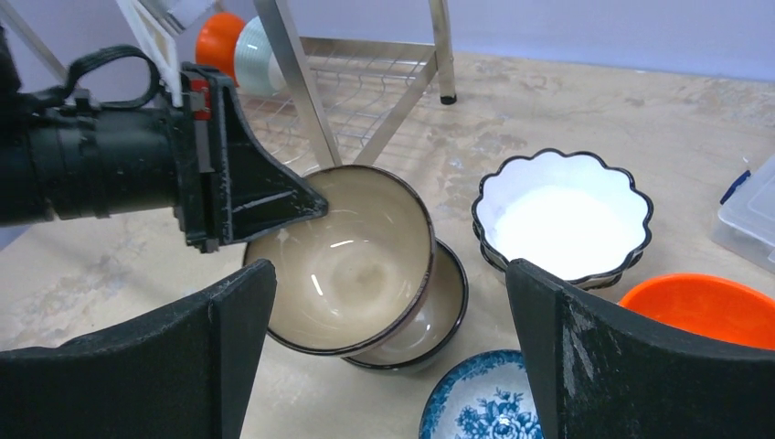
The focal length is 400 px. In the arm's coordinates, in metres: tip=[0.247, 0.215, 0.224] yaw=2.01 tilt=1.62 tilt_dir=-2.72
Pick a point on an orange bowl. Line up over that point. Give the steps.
Orange bowl: at (704, 306)
Where the gripper would land: (445, 405)
Offset right in the image: about 0.179 m
Offset up in the image: about 0.045 m
Image right, in the arm's axes = (cos(yaw), sin(yaw)) = (cos(2.01), sin(2.01)) = (-0.425, 0.905)
Image up, in the arm's axes = (-sin(yaw), cos(yaw)) = (-0.905, -0.425)
Move = offset right * image right + offset up * image up = 0.179 * (-0.425, 0.905) + 0.045 * (-0.905, -0.425) = (-0.117, 0.143) m
Goal = tip + move = (0.247, 0.215) + (-0.117, 0.143) = (0.130, 0.358) m
Length of the move = sqrt((-0.117)^2 + 0.143^2) = 0.185 m
Lined up already (within 0.02 m)? 0.185 >= 0.02, so no
